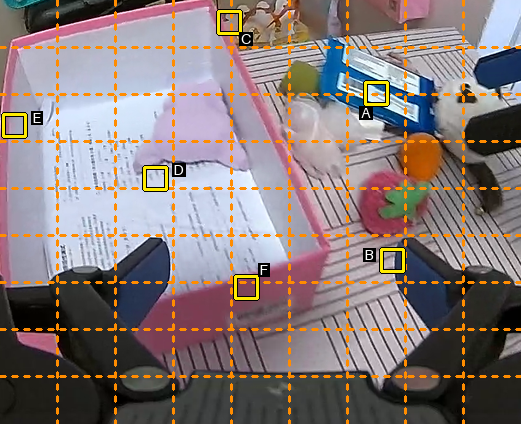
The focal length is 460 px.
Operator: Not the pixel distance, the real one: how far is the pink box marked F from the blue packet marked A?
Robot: 10.3 inches
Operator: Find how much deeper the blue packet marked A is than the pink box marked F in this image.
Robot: 6.5 inches
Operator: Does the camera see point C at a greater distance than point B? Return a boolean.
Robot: True
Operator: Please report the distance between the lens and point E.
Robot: 13.7 inches
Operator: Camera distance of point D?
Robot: 16.7 inches
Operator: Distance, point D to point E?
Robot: 5.5 inches
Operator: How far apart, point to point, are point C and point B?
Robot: 42.0 inches
